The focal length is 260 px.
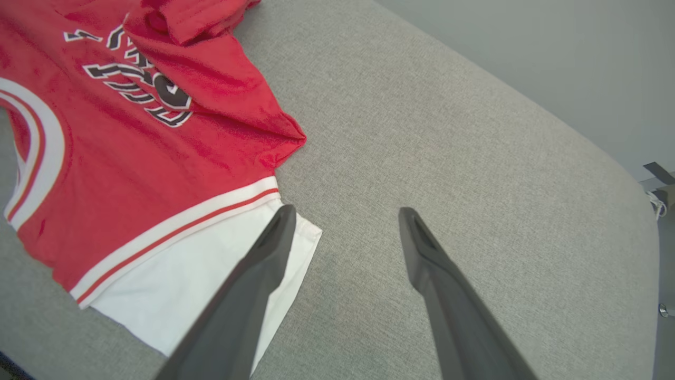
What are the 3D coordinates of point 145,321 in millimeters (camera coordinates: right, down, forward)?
(-134, 93, 177)

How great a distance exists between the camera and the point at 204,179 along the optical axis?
20.1 centimetres

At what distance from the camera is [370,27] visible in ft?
0.992

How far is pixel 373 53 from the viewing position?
11.29 inches

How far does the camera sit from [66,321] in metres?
0.173

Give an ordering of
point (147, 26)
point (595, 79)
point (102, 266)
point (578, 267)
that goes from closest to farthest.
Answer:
point (102, 266) → point (147, 26) → point (578, 267) → point (595, 79)

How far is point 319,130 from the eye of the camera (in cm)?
23.7

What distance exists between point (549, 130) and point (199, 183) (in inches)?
15.55

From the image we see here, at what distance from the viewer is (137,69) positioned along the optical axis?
0.678 ft

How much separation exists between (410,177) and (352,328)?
136 mm

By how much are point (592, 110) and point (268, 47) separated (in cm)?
55.4

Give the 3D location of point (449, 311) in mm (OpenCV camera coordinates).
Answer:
(29, 32, 66)

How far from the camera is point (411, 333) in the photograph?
0.667ft

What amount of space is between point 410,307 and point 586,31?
1.593 ft

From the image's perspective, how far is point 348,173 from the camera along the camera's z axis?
0.230 m

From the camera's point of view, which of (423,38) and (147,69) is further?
(423,38)

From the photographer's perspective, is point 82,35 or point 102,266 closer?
point 102,266

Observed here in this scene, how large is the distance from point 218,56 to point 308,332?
220 millimetres

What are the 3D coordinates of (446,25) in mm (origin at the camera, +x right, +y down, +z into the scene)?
(206, -306, 479)

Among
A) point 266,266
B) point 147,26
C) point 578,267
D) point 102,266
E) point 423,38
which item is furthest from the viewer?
point 423,38

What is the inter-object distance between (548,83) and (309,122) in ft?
1.567

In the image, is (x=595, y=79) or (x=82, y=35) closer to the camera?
(x=82, y=35)

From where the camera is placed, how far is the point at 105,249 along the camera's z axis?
18.1cm
